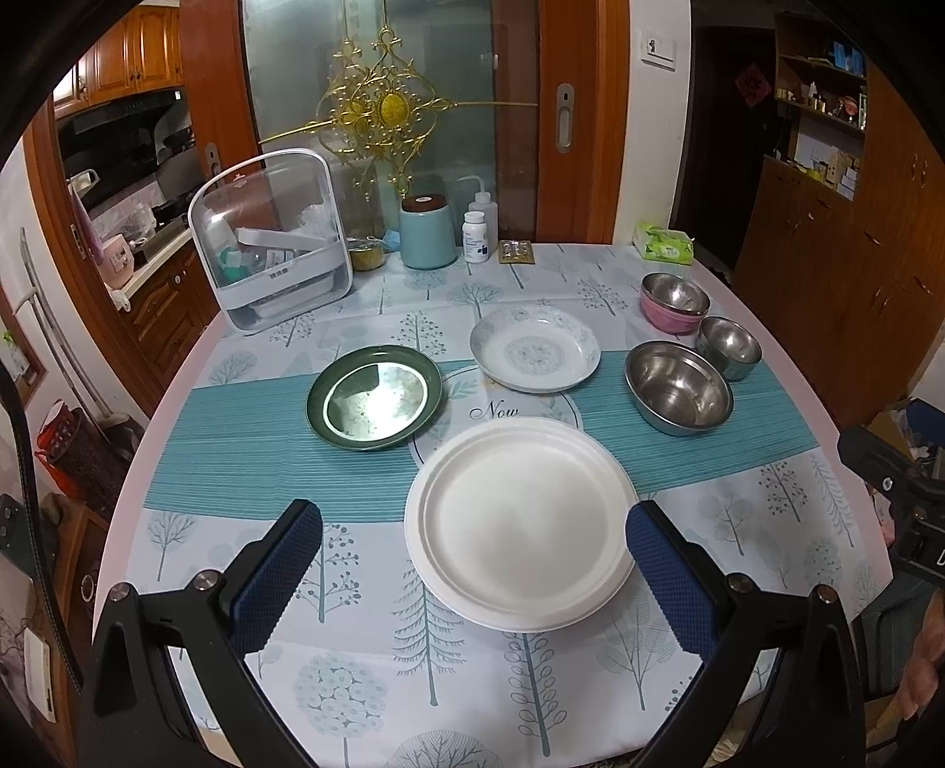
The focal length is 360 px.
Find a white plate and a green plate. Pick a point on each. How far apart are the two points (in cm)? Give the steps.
White plate: at (520, 520), depth ≈ 34.1 cm
Green plate: at (374, 397), depth ≈ 45.3 cm
Offset in the image plane ≈ 20.9 cm
Depth offset = 45.3 − 34.1 = 11.2 cm
Straight-line distance = √(offset in the image plane² + depth offset²) = √(20.9² + 11.2²) = 23.7 cm
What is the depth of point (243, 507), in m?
0.349
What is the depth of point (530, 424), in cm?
39.9
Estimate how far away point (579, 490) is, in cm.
35.8
